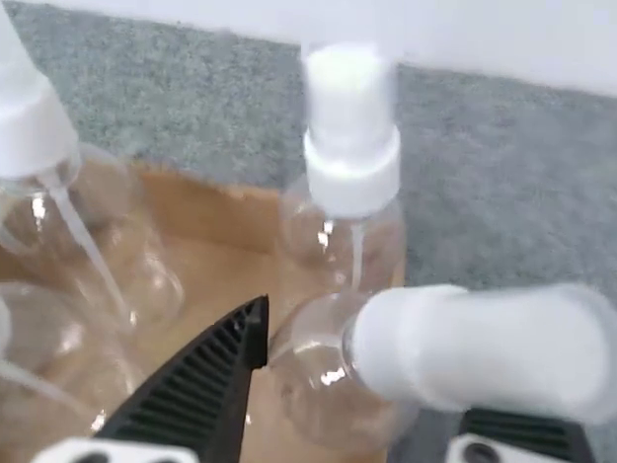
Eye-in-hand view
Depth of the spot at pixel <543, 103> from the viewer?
34.4 cm
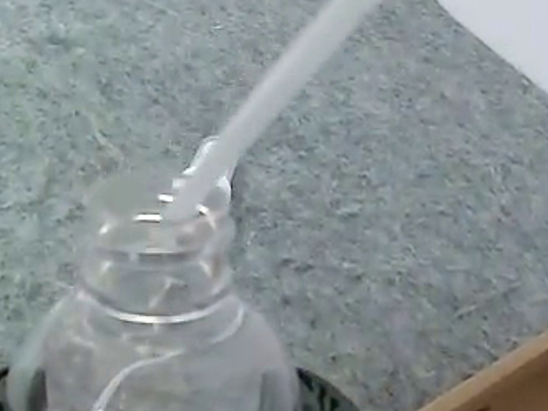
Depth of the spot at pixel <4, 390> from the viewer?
10.8 cm
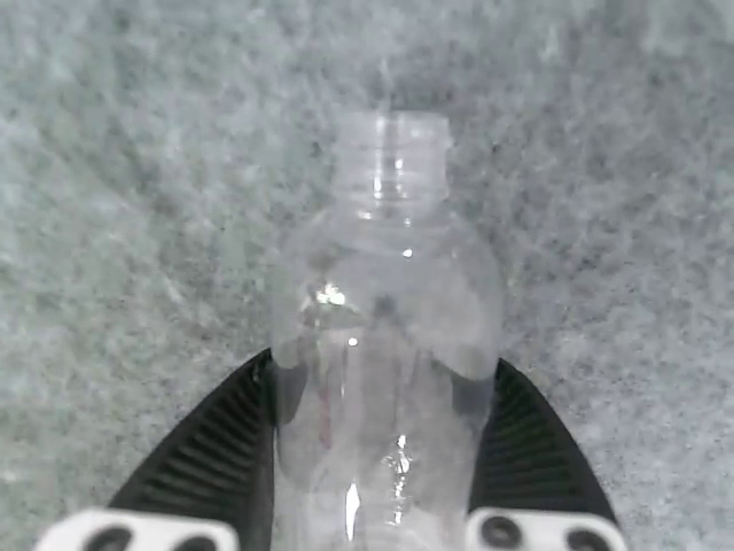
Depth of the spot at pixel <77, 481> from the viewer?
13.7 cm
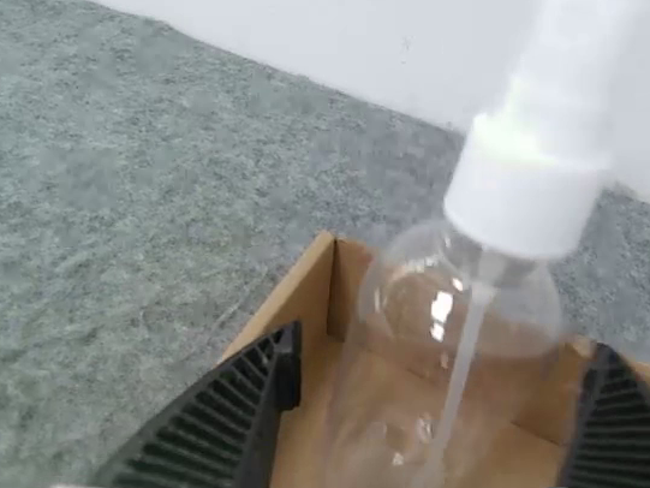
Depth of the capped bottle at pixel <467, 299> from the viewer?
12.2 cm
